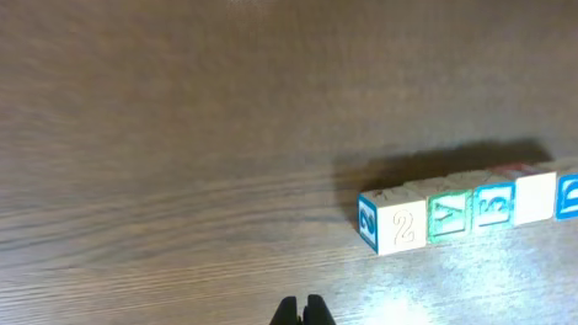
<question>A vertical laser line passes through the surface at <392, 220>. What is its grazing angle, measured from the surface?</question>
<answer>89 deg</answer>
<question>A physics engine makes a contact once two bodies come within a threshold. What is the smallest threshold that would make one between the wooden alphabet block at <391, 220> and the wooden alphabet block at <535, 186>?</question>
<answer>6.0 cm</answer>
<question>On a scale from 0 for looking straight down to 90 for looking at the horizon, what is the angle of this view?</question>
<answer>16 deg</answer>
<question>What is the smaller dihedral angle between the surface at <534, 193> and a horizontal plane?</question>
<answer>0 deg</answer>
